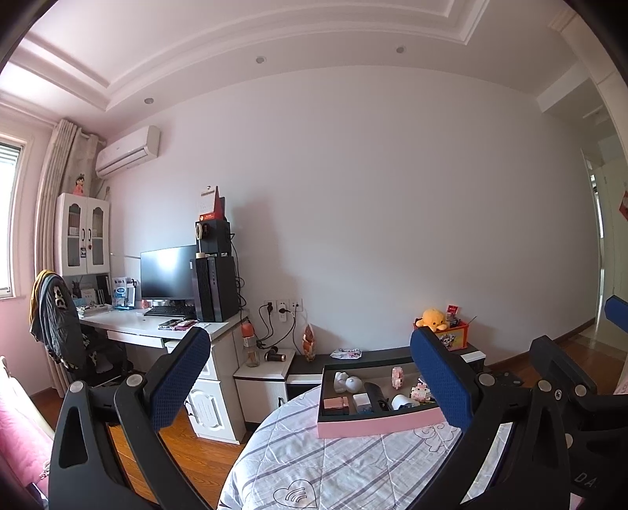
The white desk at x=157, y=334 — depth? I need it in centimeters. Reply in plain English.
Answer: Estimated at 107.8 cm.
What's the distance to the tray at x=377, y=426 from the camera position? I need it in centimeters. Reply in plain English.
Answer: Somewhere near 36.6 cm.
what is distance of the spot at x=152, y=320 to the camera
I need it in centimeters. Reply in plain English.
Answer: 129.2 cm.
How far is the spot at x=198, y=390 from me, looking through this camera? I need it in centimeters. Reply in plain English.
Answer: Roughly 106.0 cm from the viewpoint.
Please determine how far apart the spot at x=219, y=86 and the tray at x=377, y=426 are. I need it in centimeters. Reply in plain English.
Answer: That's roughly 241.9 cm.
is the camera less than 90 cm away from the spot at x=219, y=86
Yes or no?
Answer: No
the depth at the spot at x=170, y=90? I need it in centimeters. Reply in plain English.
Answer: Estimated at 149.6 cm.
